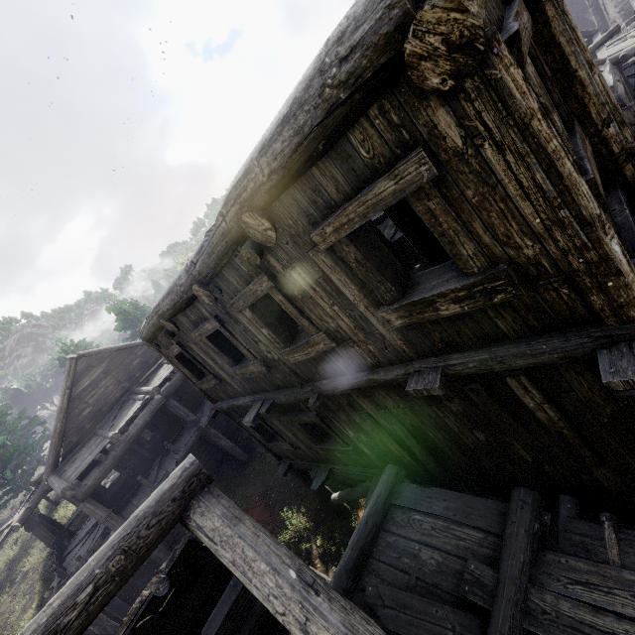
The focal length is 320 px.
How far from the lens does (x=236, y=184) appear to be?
10.9ft

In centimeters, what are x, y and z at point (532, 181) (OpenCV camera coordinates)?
(142, -90, 210)

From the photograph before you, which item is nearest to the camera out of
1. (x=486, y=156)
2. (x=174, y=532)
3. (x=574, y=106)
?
(x=486, y=156)

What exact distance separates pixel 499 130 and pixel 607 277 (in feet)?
4.37

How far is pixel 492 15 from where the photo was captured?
2.34 meters

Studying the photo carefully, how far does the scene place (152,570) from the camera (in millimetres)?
14078

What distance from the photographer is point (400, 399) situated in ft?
15.1

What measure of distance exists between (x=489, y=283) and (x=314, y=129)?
1.91 metres

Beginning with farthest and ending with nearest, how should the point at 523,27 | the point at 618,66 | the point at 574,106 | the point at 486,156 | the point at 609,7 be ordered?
the point at 609,7
the point at 618,66
the point at 574,106
the point at 523,27
the point at 486,156

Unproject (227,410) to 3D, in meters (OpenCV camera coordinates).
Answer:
(-2.47, 2.55, 8.73)

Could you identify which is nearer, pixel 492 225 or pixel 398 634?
pixel 492 225

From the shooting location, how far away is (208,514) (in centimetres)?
357

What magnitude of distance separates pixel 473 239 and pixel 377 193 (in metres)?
0.84

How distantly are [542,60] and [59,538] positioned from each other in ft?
86.3

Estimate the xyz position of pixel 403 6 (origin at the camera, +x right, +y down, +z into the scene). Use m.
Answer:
(0.49, -1.76, 1.80)

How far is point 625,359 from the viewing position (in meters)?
2.38

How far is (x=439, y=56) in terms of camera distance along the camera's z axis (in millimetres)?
1843

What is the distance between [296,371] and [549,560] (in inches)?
158

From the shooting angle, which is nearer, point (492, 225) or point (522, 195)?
point (522, 195)

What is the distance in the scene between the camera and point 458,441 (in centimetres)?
463

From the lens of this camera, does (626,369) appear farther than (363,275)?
No

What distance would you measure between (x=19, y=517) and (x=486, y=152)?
2315cm

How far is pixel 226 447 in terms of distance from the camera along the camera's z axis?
1530 cm
